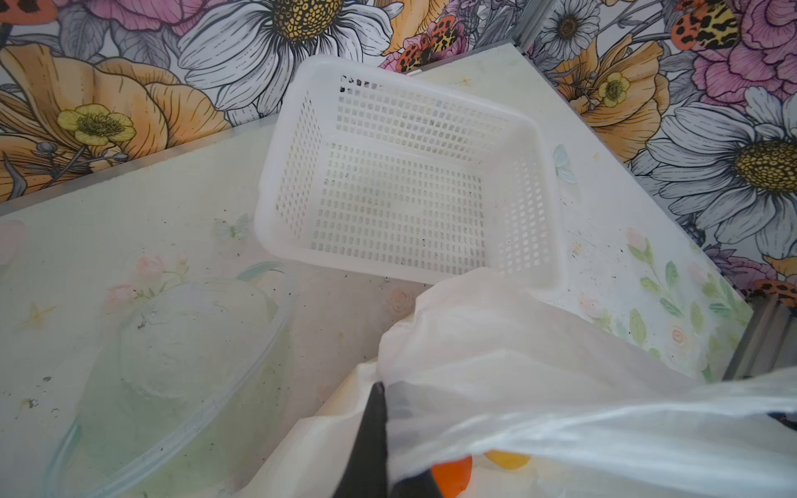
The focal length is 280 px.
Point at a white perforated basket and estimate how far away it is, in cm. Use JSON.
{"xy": [408, 182], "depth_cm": 44.6}
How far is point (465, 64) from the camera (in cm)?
59.5
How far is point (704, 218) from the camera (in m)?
0.588
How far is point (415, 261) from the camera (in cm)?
40.0
